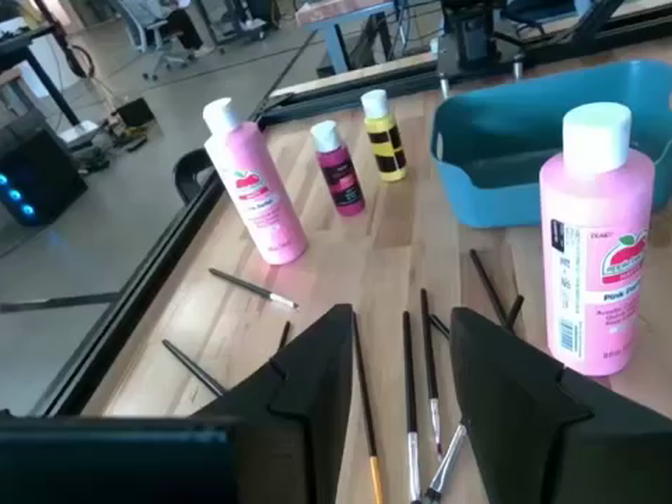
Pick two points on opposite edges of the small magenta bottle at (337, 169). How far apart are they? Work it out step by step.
Physical span ≈ 10.1 cm
Edges: (320, 124), (355, 214)
Span in the image = √((355 − 320)² + (214 − 124)²) = 97 px
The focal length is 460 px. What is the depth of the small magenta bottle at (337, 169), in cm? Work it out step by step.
Distance = focal length × physical span / span in the image = 460 × 10.1 / 97 = 47.9 cm
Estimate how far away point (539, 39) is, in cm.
67.8
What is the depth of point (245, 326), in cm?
40.4
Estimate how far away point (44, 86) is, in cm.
366.3
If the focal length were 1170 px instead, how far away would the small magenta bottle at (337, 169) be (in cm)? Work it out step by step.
Distance = focal length × physical span / span in the image = 1170 × 10.1 / 97 = 121.8 cm
